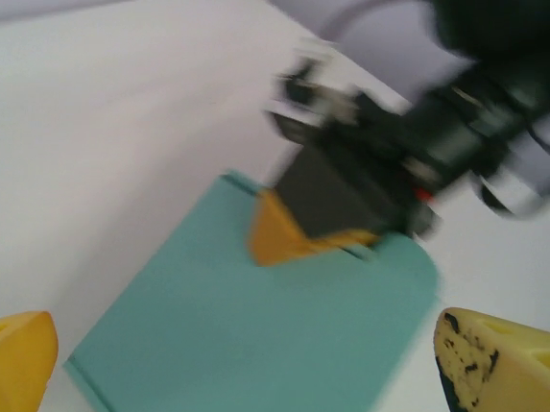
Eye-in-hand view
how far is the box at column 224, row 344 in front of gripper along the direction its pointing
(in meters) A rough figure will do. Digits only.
0.08
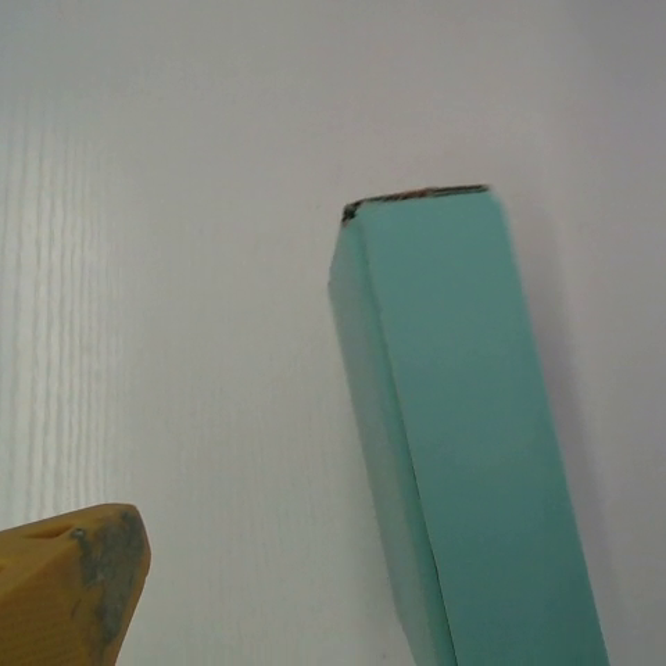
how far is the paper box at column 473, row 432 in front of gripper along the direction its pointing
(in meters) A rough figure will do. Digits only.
0.04
